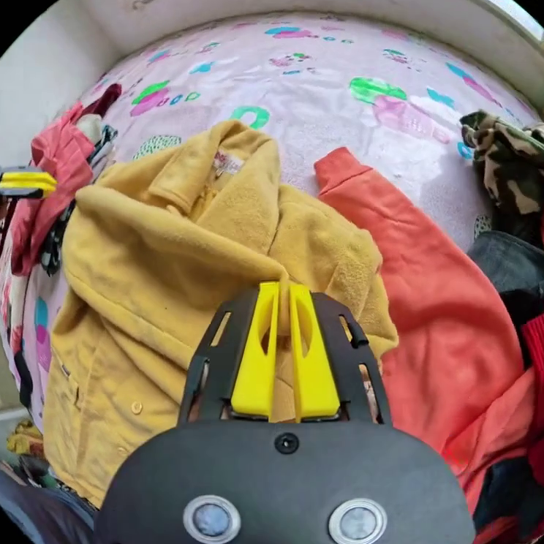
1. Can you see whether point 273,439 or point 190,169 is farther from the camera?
point 190,169
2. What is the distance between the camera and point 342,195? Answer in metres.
0.266 metres
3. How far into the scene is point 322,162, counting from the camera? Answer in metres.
0.296 metres
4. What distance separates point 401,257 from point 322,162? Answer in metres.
0.188 metres
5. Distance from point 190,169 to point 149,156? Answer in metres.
0.101 metres
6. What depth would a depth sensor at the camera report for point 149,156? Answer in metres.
0.298 metres
